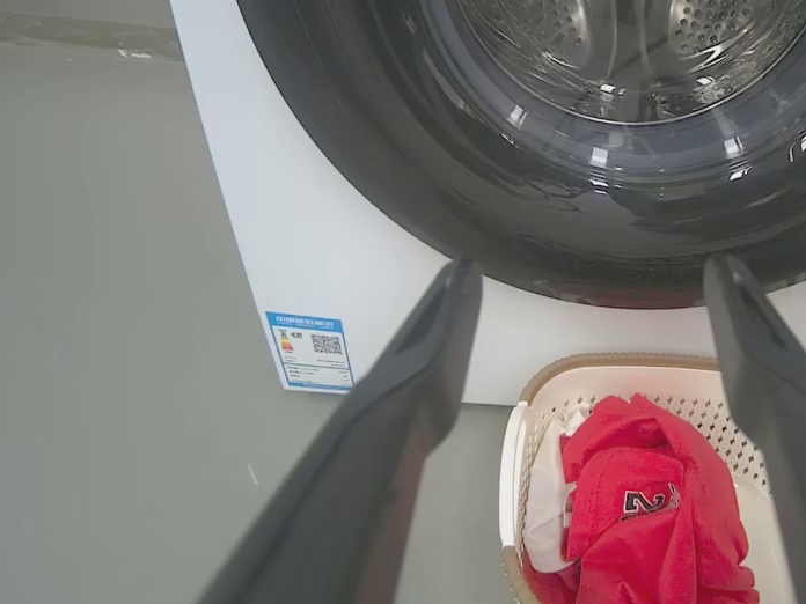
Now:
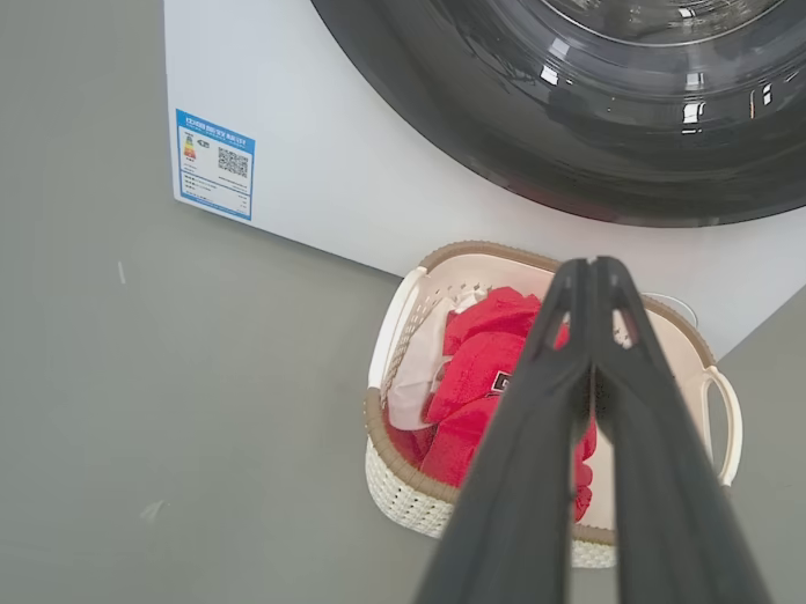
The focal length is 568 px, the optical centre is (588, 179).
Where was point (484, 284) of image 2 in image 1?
[587, 395]
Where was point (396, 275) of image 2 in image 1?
[500, 407]
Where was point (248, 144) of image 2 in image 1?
[335, 324]
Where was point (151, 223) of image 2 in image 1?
[265, 418]
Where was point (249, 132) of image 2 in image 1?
[332, 314]
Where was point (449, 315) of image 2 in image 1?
[562, 439]
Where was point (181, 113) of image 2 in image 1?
[270, 314]
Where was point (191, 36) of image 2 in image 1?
[257, 242]
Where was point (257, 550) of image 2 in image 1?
out of view
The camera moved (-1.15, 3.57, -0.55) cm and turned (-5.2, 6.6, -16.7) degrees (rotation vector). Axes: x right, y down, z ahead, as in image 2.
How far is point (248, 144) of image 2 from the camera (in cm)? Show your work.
Same point in image 1: (335, 324)
Lens distortion: small
With the camera's turn undone = (335, 324) rotated by (5.2, -6.6, 16.7) degrees = (231, 186)
Parallax in y = 186 - 144 = 42 px
Pixels from centre = 186 - 179 = 7 px
Depth = (focal length · move down - pixels from centre · move ahead) / parallax = (568 · 3.57 - 7 · (-0.55)) / 42 = (2027.76 - (-3.85)) / 42 = 2031.61 / 42 = 48.4 cm
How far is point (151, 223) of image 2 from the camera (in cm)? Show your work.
Same point in image 1: (265, 418)
Lens distortion: too large to triangulate
Depth ≈ 53.0 cm
